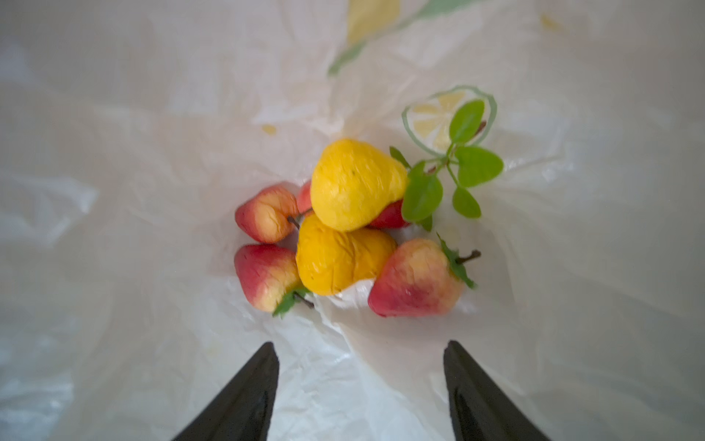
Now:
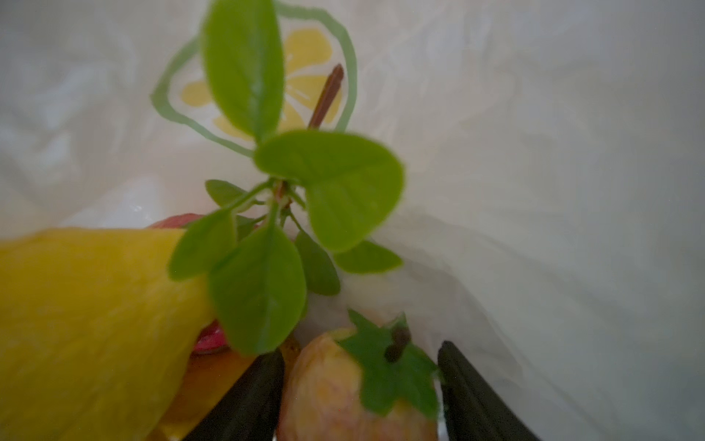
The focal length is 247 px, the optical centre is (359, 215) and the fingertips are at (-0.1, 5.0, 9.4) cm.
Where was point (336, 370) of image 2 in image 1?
[436, 254]
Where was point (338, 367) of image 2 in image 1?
[437, 253]
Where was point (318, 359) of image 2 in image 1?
[427, 246]
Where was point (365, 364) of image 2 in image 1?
[449, 259]
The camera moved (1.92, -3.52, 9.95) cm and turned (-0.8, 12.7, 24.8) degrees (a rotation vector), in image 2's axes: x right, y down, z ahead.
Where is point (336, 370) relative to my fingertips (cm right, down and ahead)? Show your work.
Same point in image 1: (436, 254)
Lens distortion: small
Corrected for the turn = (436, 254) rotated by (0.8, -12.7, -24.8) degrees = (388, 226)
Shift in y = 226 - 370 = -144 px
Pixels from centre = 226 - 215 = 11 px
Depth = (focal length * move down - pixels from centre * move ahead) / shift = (247 * (-3.52) - 11 * 9.95) / (-144) = (-869.44 - 109.45) / (-144) = -978.89 / (-144) = 6.8 cm
Right of the camera: about -0.6 cm
Down from the camera: about 4.0 cm
From the fingertips = (right, down, depth) - fingertips = (-0.6, 4.0, 6.8) - (-0.1, 5.0, 9.4) = (-0.5, -1.0, -2.6) cm
Between the fingers? no
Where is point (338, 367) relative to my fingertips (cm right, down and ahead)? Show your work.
Same point in image 1: (437, 253)
Lens distortion: small
Corrected for the turn = (437, 253) rotated by (0.8, -12.7, -24.8) degrees = (389, 225)
Shift in y = 225 - 367 = -142 px
Pixels from centre = 225 - 215 = 10 px
Depth = (focal length * move down - pixels from centre * move ahead) / shift = (247 * (-3.52) - 10 * 9.95) / (-142) = (-869.44 - 99.5) / (-142) = -968.94 / (-142) = 6.8 cm
Right of the camera: about -0.6 cm
Down from the camera: about 3.9 cm
From the fingertips = (right, down, depth) - fingertips = (-0.6, 3.9, 6.8) - (-0.1, 5.0, 9.4) = (-0.5, -1.1, -2.6) cm
Between the fingers? no
